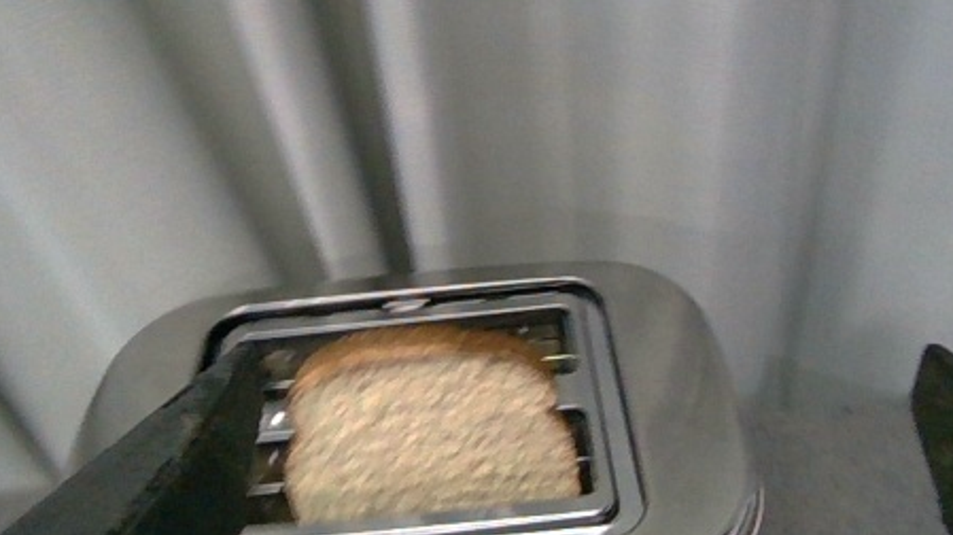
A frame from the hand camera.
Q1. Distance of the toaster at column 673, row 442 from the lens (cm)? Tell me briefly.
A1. Somewhere near 30.5 cm.

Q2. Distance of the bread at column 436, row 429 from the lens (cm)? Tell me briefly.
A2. Somewhere near 31.3 cm.

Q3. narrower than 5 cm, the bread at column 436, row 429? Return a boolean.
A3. false

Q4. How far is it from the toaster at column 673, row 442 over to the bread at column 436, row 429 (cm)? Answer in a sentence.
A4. I get 8.7 cm.

